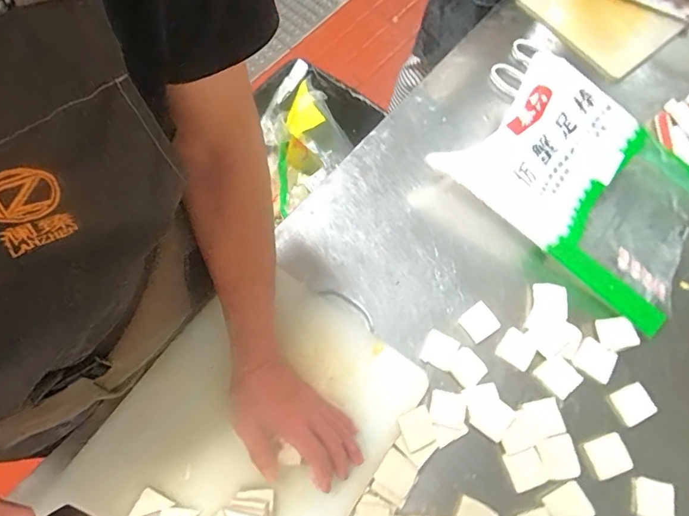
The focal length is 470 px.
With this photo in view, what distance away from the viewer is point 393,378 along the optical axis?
61.0 cm

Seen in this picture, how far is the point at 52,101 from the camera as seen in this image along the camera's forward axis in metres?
0.196

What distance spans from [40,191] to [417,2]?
6.748 ft

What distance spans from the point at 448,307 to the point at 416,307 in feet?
0.155

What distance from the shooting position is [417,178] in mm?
742

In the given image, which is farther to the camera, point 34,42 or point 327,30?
point 327,30

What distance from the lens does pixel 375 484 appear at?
0.562 m

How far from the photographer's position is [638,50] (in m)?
0.901

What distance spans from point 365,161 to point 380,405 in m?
0.367

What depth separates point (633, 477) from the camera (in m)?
0.612

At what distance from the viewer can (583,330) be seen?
0.668m

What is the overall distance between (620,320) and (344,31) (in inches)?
72.27

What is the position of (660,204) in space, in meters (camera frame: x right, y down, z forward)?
(0.478, -0.082, 0.746)

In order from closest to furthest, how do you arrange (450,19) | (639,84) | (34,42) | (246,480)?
(34,42) → (246,480) → (639,84) → (450,19)

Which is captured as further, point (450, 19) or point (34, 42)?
point (450, 19)

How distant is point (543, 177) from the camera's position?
678 millimetres

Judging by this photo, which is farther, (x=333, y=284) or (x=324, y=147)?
(x=324, y=147)

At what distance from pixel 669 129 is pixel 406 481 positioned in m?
0.713

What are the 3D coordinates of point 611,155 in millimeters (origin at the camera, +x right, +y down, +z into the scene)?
(390, -151, 716)

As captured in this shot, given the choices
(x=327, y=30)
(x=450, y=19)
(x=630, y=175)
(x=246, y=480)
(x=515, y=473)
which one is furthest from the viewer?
(x=327, y=30)

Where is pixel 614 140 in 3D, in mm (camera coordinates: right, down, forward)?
(393, -172, 714)

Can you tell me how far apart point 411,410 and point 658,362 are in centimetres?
46.3

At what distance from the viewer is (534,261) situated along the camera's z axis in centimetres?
71.1
